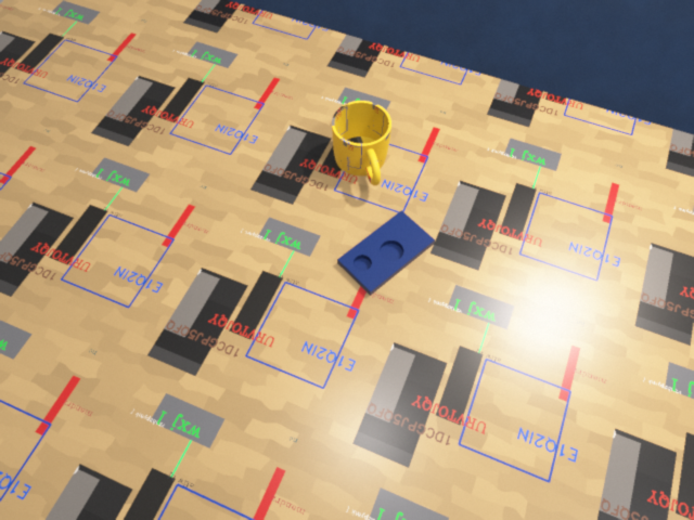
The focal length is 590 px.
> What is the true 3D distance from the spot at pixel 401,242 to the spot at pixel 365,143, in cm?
around 16 centimeters
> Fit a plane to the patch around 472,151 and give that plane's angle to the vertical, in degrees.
around 90°
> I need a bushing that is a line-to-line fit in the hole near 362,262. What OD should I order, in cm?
around 2 centimeters
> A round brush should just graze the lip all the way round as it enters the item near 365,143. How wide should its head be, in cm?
around 7 centimeters
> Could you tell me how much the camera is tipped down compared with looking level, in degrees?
around 60°
